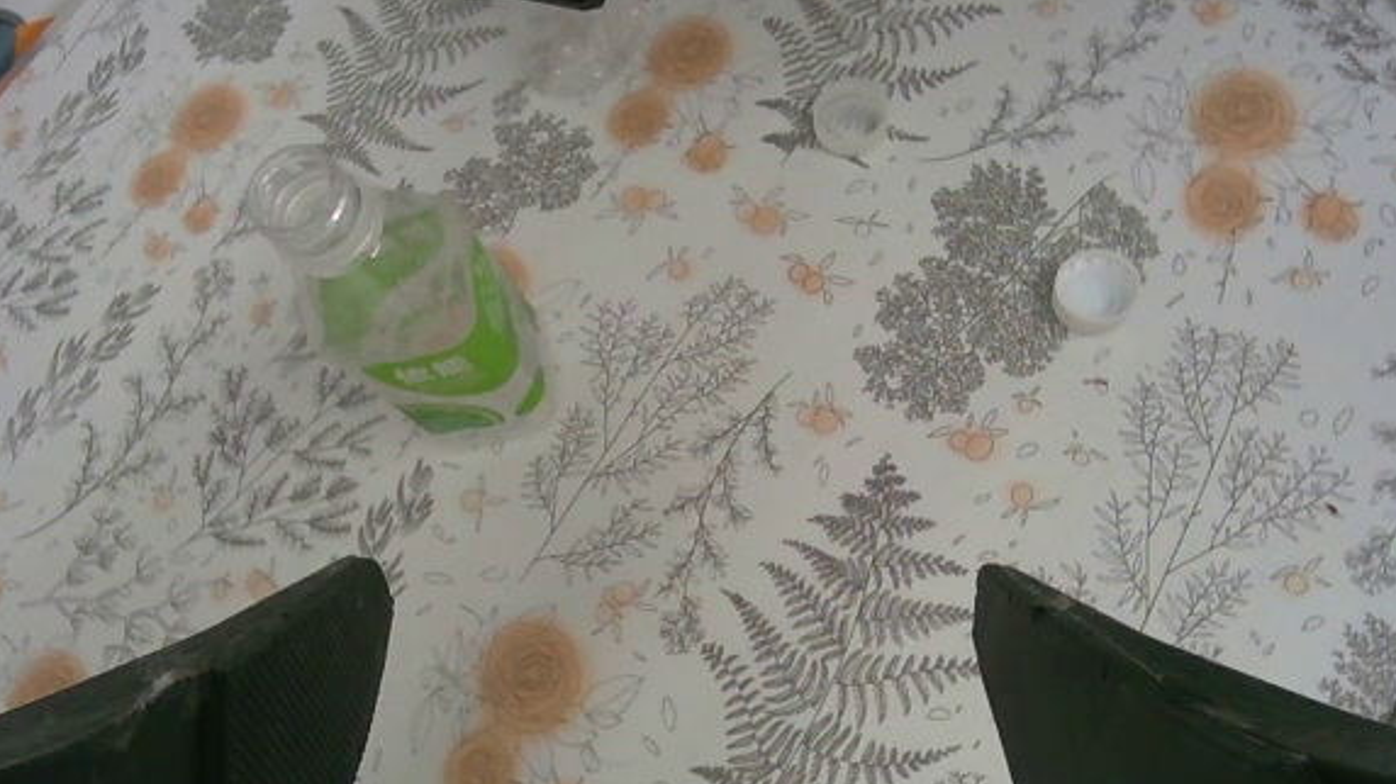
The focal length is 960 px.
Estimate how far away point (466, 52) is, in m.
0.47
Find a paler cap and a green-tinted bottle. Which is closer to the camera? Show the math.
Paler cap: pixel (849, 113), depth ~ 41.9 cm
Green-tinted bottle: pixel (410, 303), depth ~ 30.1 cm
Comparison: 30.1 < 41.9
Answer: green-tinted bottle
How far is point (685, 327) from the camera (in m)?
0.41
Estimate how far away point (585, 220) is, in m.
0.43
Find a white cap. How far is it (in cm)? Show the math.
Location: (1095, 290)
Endpoints: (1095, 249), (1095, 334)
Apparent size = 334 - 249 = 85 px
True size ~ 3.3 cm
Depth = focal length * true size / apparent size = 960 * 3.3 / 85 = 37.3 cm
